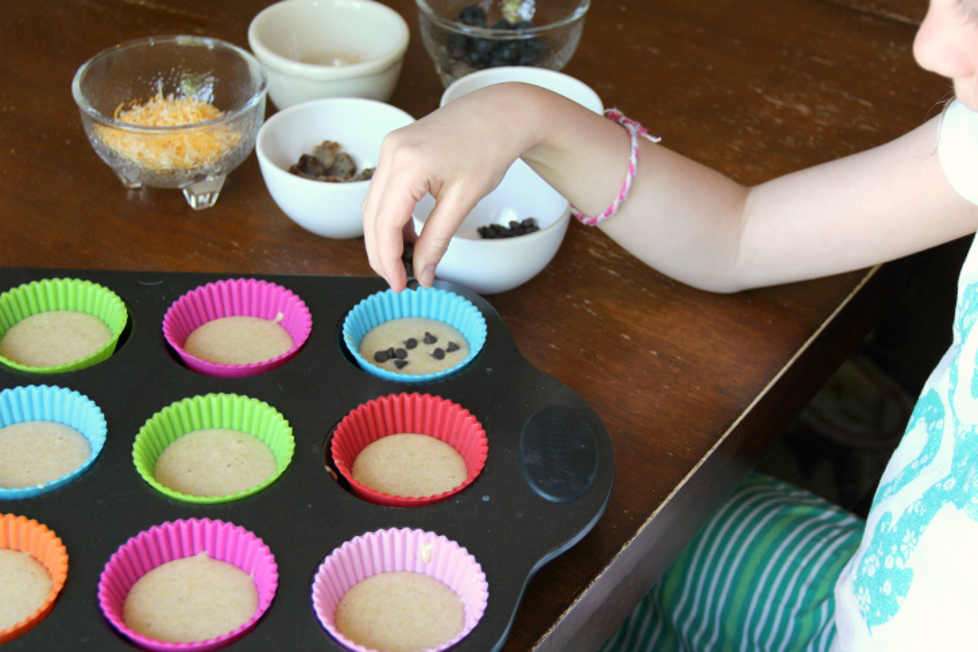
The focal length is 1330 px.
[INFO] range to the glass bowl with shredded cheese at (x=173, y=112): 28.6 inches
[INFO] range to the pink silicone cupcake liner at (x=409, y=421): 24.1 inches
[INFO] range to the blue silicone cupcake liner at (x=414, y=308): 26.2 inches
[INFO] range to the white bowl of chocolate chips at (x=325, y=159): 28.8 inches
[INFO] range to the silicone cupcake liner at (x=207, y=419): 23.8 inches
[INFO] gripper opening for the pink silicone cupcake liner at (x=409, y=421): 2.7 inches
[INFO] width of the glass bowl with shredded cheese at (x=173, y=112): 4.1 inches
